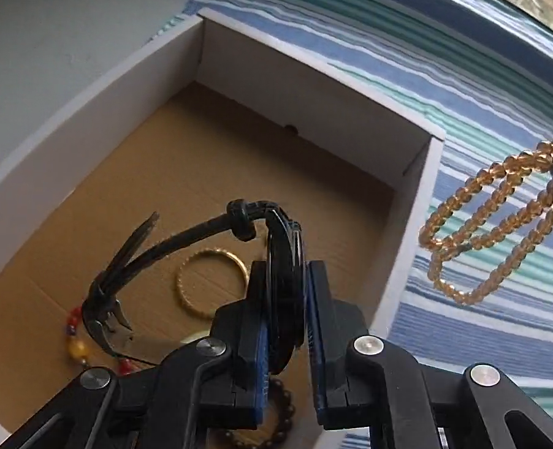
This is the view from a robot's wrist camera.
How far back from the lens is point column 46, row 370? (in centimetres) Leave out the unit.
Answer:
25.1
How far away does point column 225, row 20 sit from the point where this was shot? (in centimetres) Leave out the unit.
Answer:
36.7
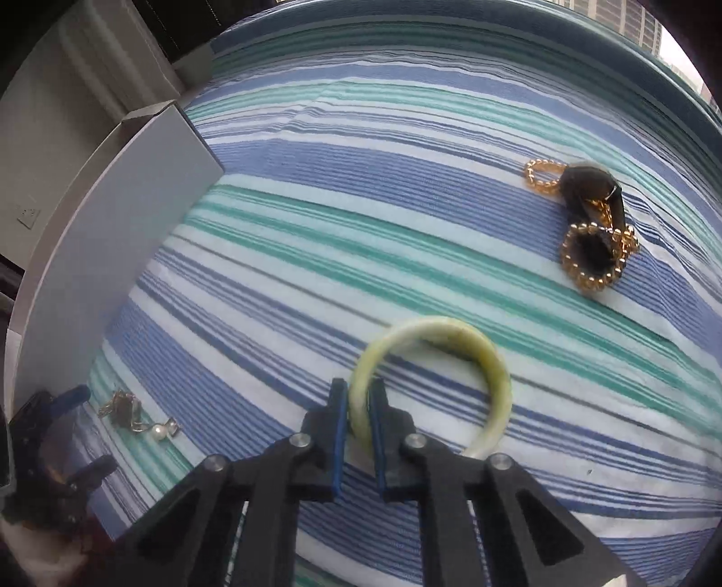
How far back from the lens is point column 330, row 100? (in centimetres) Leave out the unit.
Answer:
24.6
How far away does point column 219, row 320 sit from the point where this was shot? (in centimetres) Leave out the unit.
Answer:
16.7
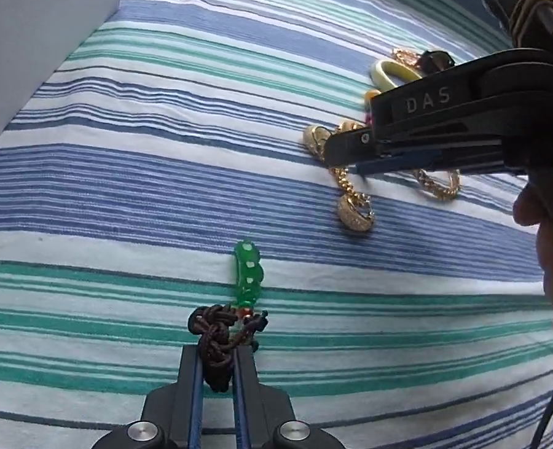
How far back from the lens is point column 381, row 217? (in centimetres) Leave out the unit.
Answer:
21.8
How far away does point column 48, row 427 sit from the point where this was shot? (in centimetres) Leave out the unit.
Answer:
9.8
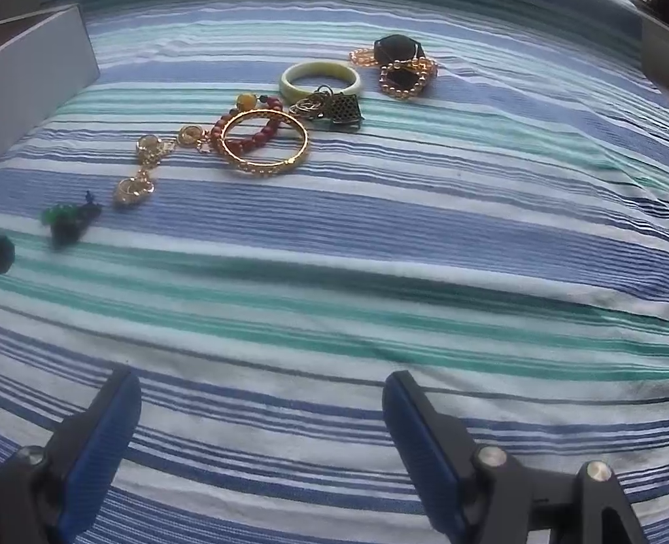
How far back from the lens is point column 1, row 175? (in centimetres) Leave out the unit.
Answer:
25.5
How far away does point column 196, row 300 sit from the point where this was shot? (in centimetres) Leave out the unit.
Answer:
20.0
